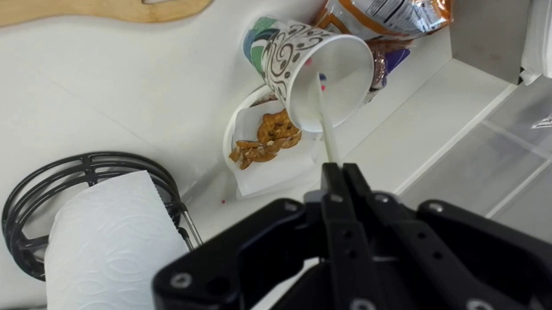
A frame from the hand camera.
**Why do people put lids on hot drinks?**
To prevent spills and keep them warm.

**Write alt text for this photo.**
A black gripper reaches over a white counter toward a patterned paper cup, with brown food on a plate and snack packaging nearby.

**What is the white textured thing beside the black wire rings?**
It looks like a roll of paper towels.

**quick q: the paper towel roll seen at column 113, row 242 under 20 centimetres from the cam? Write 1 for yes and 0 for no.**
0

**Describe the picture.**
Seen from above, a black gripper is near a tipped paper cup with a thin white stick at its opening, surrounded by a plate of brown food, shiny snack packaging, a paper towel roll and part of a wooden object on a white surface.

